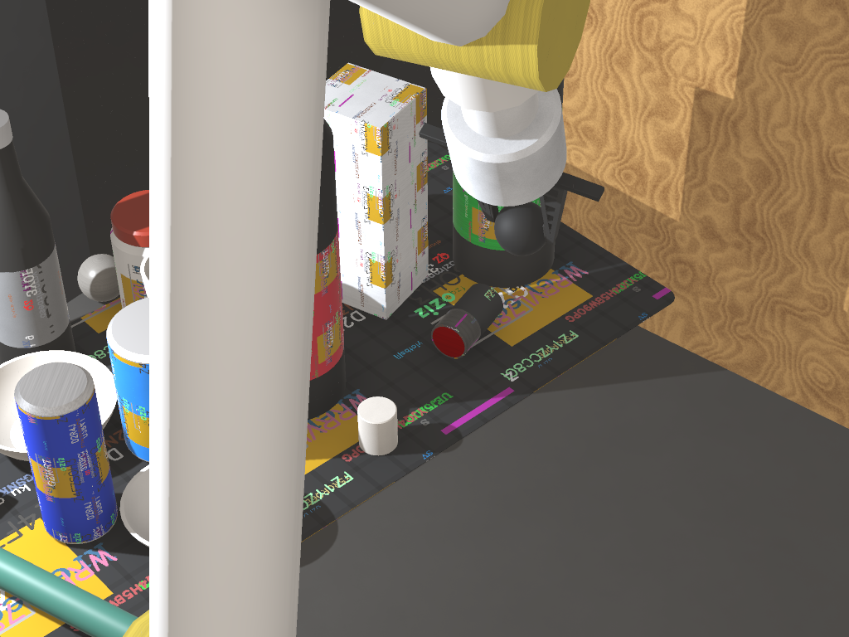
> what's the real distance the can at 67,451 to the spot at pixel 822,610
About 52.5 cm.
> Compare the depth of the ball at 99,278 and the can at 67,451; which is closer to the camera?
The can.
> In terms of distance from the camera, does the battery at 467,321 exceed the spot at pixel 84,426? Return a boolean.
True
